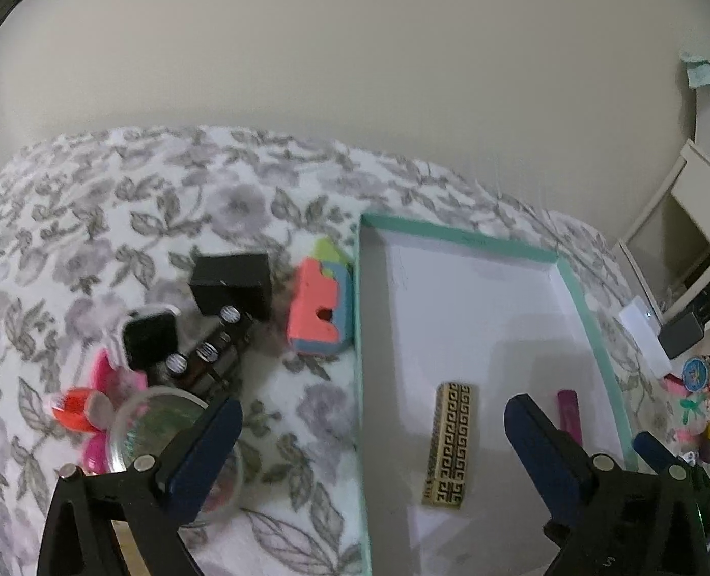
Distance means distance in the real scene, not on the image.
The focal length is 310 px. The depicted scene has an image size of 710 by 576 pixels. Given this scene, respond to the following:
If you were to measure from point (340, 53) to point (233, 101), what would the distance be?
174 mm

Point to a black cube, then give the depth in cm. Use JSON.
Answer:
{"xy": [233, 278], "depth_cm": 18.5}

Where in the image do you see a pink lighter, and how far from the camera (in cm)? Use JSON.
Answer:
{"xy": [569, 413], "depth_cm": 19.2}

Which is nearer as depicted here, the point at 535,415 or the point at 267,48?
the point at 535,415

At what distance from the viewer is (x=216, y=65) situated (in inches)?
13.63

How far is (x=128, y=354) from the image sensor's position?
0.464 ft

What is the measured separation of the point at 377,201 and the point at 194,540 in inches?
13.13

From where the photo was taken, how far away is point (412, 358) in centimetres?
21.5

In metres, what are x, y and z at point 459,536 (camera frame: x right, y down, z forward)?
(0.062, 0.150, 0.137)

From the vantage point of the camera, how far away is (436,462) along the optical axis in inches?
6.08

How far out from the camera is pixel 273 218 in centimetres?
27.9

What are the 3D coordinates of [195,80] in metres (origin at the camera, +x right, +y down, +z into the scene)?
(-0.250, -0.326, 0.360)

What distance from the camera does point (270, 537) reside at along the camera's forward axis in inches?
4.96

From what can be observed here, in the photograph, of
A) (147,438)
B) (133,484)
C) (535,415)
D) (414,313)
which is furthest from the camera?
(414,313)

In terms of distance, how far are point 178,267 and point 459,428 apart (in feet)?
0.79

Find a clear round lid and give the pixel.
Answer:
[159,426]

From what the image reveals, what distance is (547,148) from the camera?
384 millimetres

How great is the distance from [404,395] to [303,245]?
0.15 m

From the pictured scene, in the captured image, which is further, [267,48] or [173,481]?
[267,48]

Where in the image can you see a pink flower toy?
(102,371)

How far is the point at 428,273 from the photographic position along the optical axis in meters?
0.27
